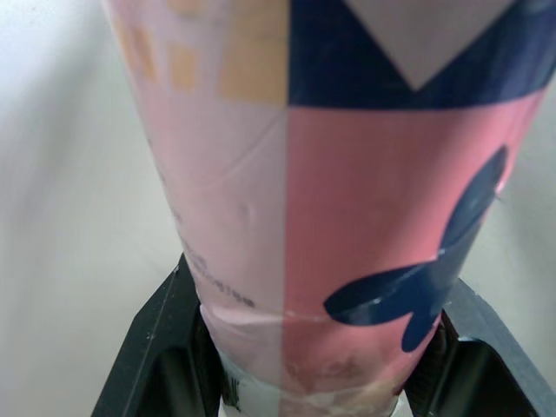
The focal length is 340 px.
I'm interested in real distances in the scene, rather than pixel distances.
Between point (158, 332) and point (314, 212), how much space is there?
0.038 metres

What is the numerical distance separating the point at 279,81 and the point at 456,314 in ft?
0.176

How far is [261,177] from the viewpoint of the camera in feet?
0.132

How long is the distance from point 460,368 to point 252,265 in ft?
0.146

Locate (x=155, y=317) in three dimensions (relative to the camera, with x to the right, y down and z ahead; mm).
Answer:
(-22, 20, 62)

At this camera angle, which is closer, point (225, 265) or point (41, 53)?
point (225, 265)

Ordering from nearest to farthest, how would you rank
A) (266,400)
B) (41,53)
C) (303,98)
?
(303,98), (266,400), (41,53)

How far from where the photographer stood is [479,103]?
42 mm

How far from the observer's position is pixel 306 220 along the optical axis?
0.041m

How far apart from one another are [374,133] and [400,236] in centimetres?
1.5

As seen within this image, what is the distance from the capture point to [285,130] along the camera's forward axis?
0.037 metres

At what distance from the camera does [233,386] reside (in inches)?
2.49

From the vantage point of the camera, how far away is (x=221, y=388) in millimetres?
68

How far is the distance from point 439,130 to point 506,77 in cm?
1.8

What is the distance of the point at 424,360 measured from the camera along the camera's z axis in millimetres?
64

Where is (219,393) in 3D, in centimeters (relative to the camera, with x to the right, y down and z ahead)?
(-1.2, 3.7, 6.8)

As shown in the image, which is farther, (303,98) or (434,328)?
(434,328)

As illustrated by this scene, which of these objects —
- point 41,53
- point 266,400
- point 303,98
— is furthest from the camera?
point 41,53

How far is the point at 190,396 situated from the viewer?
2.42 inches

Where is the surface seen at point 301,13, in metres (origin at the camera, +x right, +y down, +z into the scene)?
(0.002, -0.019, 0.033)

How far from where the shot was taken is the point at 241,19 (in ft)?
0.110

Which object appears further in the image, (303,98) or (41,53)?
(41,53)

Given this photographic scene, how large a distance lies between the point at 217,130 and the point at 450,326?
5.3 centimetres
